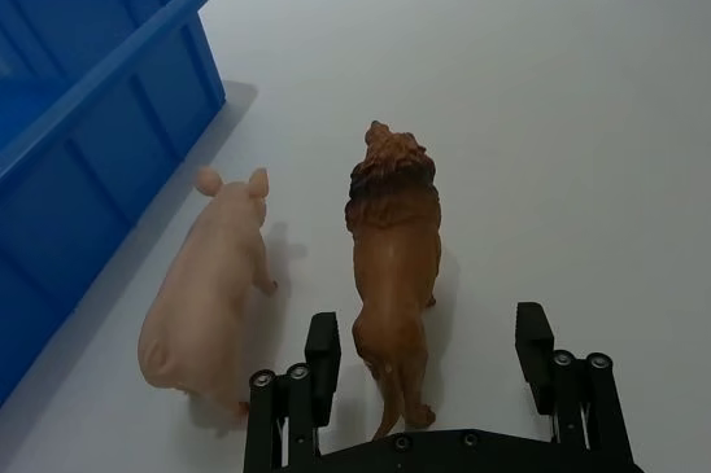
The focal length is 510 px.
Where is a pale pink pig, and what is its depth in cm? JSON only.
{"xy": [209, 292], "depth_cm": 16.2}
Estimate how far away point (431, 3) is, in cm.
38.9
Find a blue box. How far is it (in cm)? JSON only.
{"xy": [91, 117], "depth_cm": 20.4}
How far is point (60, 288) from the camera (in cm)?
20.3
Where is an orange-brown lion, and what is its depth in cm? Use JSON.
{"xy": [396, 259], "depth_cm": 16.0}
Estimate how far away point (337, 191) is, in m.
0.255
